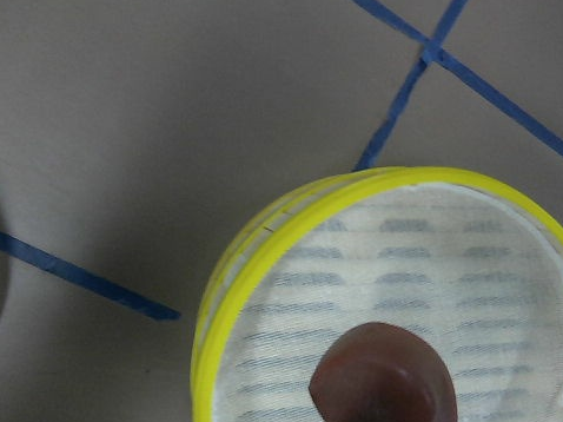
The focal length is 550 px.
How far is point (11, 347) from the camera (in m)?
0.325
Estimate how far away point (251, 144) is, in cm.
34.8
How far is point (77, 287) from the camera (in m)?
0.330
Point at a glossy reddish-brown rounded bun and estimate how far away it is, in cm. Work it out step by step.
Location: (381, 381)
Edge pixels: (320, 411), (455, 400)
Span in pixels = sqrt((455 - 320)**2 + (411 - 400)**2) = 135 px
True span ~ 4.3 cm
Distance = focal length * true span / span in pixels = 550 * 4.3 / 135 = 17.5 cm
